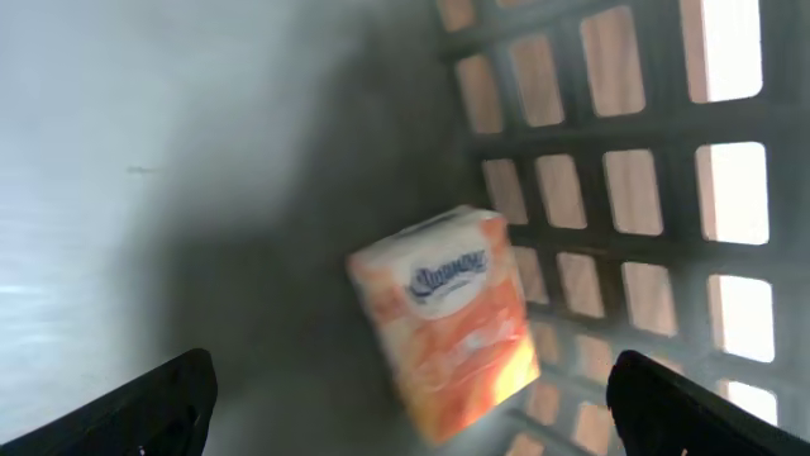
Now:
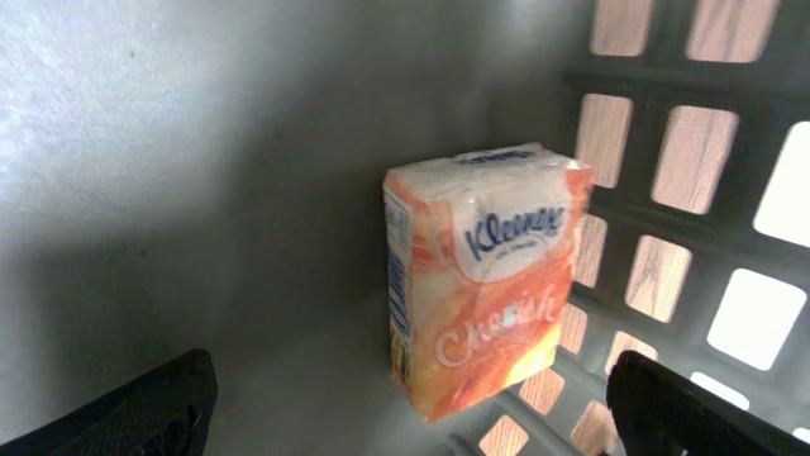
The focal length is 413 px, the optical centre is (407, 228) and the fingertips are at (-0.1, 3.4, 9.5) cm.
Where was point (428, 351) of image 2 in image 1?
[413, 381]
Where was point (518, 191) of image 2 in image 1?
[440, 246]
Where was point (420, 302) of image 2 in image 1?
[391, 344]
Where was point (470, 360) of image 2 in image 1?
[451, 383]
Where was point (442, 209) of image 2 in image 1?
[383, 273]
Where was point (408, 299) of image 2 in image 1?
[386, 345]
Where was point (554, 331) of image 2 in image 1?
[524, 346]
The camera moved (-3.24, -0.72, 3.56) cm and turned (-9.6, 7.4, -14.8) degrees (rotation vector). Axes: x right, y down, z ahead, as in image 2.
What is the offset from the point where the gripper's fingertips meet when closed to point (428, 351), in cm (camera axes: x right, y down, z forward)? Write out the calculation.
Match in image 1: (413, 381)
Lens distortion: small
Without the rotation = (413, 381) rotated by (9.6, -7.4, 14.8) degrees = (331, 298)
Disparity in x = 331 - 428 = -97 px
Pixels from centre = 331 - 407 = -76 px
Depth = (focal length * move right - pixels from centre * move ahead) / disparity = (413 * (-3.24) - (-76) * 3.56) / (-97) = (-1338.12 - (-270.56)) / (-97) = -1067.56 / (-97) = 11.0 cm
Right of the camera = (x - centre x) * depth / focal length = (428 - 407) * 11.0 / 413 = 0.6 cm
Down from the camera = (y - centre y) * depth / focal length = (351 - 228) * 11.0 / 413 = 3.3 cm
From the fingertips = (right, down, depth) - fingertips = (0.6, 3.3, 11.0) - (-0.1, 3.4, 9.5) = (0.7, -0.1, 1.5) cm
Would the fingertips close on that exact spot? maybe
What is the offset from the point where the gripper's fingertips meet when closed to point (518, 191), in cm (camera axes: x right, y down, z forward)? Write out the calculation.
Match in image 1: (440, 246)
Lens distortion: small
Without the rotation = (440, 246) rotated by (9.6, -7.4, 14.8) degrees = (390, 178)
Disparity in x = 390 - 518 = -128 px
Pixels from centre = 390 - 407 = -17 px
Depth = (focal length * move right - pixels from centre * move ahead) / disparity = (413 * (-3.24) - (-17) * 3.56) / (-128) = (-1338.12 - (-60.52)) / (-128) = -1277.6 / (-128) = 10.0 cm
Right of the camera = (x - centre x) * depth / focal length = (518 - 407) * 10.0 / 413 = 2.7 cm
Down from the camera = (y - centre y) * depth / focal length = (191 - 228) * 10.0 / 413 = -0.9 cm
From the fingertips = (right, down, depth) - fingertips = (2.7, -0.9, 10.0) - (-0.1, 3.4, 9.5) = (2.8, -4.3, 0.5) cm
Would the fingertips close on that exact spot? no
